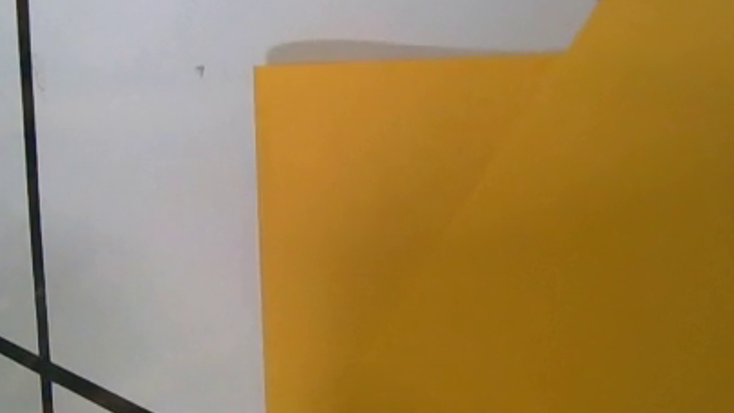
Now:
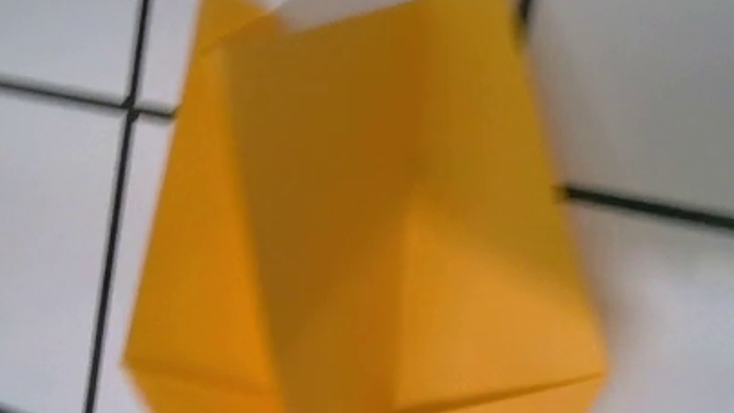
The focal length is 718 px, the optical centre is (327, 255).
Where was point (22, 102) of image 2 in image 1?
out of view
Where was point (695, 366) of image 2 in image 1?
out of view
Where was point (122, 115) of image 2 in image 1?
[38, 374]
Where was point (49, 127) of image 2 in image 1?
out of view
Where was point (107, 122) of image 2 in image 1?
[27, 380]
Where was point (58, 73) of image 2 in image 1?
out of view
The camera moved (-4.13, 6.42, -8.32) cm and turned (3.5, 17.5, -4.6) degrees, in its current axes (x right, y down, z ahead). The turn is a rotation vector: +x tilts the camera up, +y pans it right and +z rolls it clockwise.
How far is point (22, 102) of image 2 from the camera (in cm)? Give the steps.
Match in image 1: out of view, so can't triangulate
Depth ≈ 21.1 cm
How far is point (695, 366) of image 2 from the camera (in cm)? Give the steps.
Match in image 1: out of view, so can't triangulate
Depth ≈ 15.1 cm
